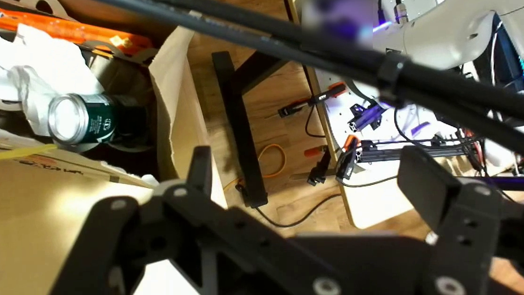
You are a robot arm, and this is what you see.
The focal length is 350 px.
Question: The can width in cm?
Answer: 5.4

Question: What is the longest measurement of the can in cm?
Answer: 11.1

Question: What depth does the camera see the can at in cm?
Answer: 37.6

